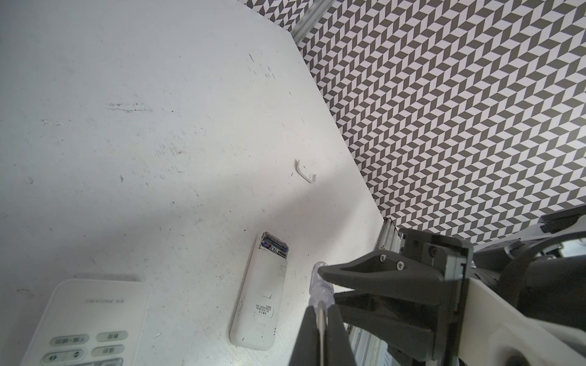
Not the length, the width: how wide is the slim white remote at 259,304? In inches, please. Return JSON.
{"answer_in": 2.2}

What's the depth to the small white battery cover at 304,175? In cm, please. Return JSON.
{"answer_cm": 44.7}

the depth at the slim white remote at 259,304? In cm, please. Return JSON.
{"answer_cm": 25.0}

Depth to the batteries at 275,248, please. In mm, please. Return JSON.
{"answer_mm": 302}

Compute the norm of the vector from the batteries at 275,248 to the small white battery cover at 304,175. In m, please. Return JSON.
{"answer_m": 0.189}

